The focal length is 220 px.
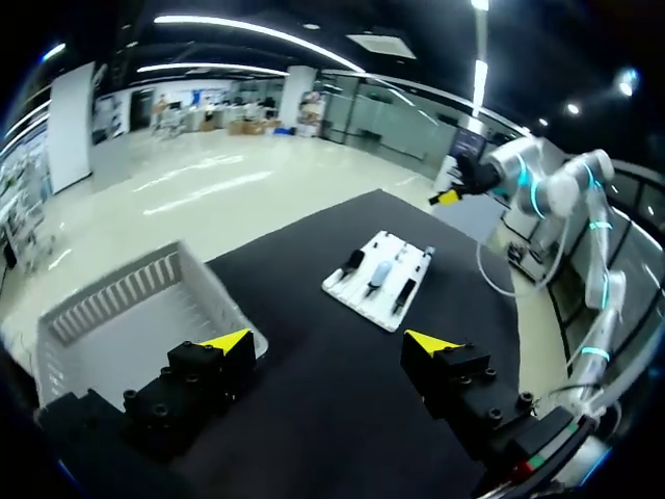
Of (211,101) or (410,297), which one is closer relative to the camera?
(410,297)

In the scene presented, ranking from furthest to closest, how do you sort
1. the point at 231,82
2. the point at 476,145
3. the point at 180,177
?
the point at 231,82, the point at 476,145, the point at 180,177

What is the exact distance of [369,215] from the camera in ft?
2.266

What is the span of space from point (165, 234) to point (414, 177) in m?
4.392

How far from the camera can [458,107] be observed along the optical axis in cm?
350.0

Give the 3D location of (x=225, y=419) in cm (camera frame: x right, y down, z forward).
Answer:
(-13.1, 19.8, 18.0)

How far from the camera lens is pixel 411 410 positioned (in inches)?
9.25

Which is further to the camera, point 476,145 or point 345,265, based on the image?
point 476,145

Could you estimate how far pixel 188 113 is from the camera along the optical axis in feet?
13.567

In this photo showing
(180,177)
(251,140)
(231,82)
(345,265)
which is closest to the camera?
(345,265)

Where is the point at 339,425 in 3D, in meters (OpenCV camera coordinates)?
(0.004, 0.212, 0.208)

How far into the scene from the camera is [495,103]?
2.754 meters

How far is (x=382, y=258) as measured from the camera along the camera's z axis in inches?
19.88

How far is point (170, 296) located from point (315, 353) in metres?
0.264

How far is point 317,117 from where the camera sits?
5.177 meters

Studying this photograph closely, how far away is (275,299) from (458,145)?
4463mm

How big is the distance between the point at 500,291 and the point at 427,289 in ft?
0.958

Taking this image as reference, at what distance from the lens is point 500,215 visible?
6.836 ft

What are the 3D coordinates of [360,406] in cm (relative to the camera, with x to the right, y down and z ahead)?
(3.2, 20.1, 23.4)

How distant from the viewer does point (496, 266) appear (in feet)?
2.091

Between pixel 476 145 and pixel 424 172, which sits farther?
pixel 424 172

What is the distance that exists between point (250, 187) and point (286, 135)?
3765 mm

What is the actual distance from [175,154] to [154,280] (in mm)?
4460
